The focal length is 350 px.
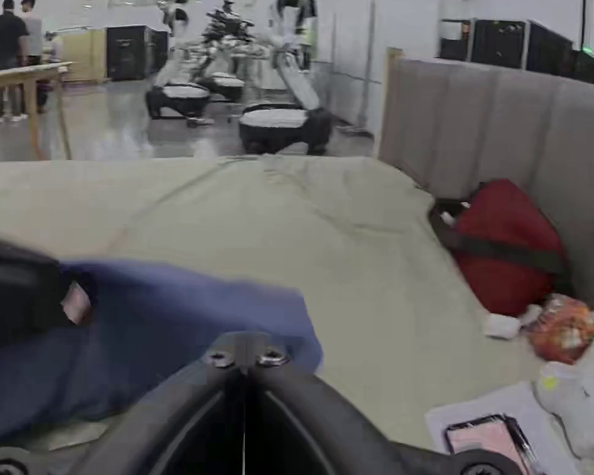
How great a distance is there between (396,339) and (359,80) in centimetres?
336.5

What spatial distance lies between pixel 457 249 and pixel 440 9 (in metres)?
2.31

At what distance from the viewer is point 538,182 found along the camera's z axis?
1.720 feet

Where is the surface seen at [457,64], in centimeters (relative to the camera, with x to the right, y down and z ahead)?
(39.2, -38.6, 69.7)

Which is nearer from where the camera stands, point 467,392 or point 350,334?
point 467,392

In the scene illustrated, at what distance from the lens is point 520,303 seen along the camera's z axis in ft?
1.47

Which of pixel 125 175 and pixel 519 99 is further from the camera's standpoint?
pixel 125 175

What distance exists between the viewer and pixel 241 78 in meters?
4.61

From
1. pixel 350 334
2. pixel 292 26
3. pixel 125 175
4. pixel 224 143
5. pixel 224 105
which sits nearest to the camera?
pixel 350 334

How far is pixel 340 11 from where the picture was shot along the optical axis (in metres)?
3.36

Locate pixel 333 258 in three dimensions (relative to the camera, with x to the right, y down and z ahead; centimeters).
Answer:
(6.1, 3.6, 59.0)

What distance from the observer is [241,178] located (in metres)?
0.88

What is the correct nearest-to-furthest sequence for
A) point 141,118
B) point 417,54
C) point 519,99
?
point 519,99 → point 417,54 → point 141,118

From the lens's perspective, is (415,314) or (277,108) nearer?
(415,314)

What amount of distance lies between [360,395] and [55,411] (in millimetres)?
314

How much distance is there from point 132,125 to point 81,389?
3.60 meters

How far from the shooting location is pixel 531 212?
0.47 meters

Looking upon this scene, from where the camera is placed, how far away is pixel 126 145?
8.683 ft

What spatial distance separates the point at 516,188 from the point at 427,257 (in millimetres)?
199

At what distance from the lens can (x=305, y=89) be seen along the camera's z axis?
2412 millimetres

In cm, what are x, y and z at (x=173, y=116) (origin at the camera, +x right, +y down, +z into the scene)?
(-137.7, -135.3, 355.9)

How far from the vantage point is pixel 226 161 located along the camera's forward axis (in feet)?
3.28

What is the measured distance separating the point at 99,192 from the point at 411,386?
2.442 ft
